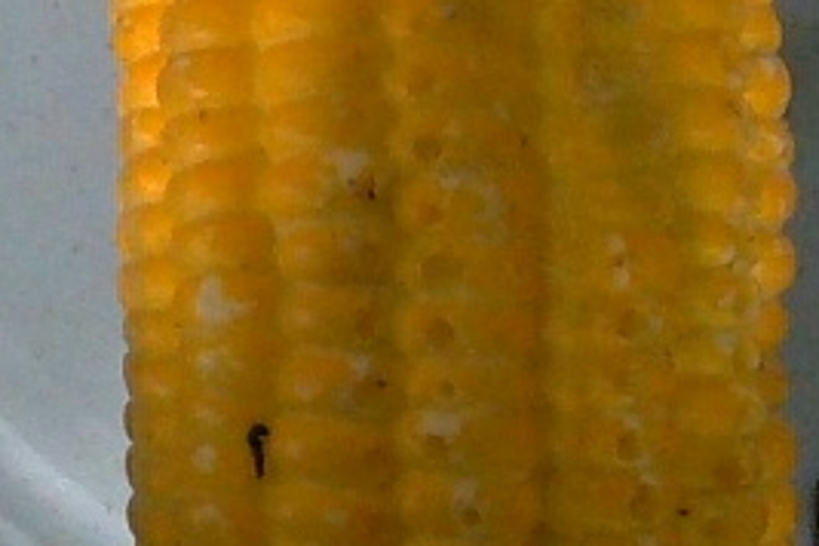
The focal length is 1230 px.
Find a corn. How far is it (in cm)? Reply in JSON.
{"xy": [458, 191], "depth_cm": 7.5}
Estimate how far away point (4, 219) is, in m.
0.135
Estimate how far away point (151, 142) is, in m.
0.087
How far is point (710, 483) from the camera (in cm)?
7.5
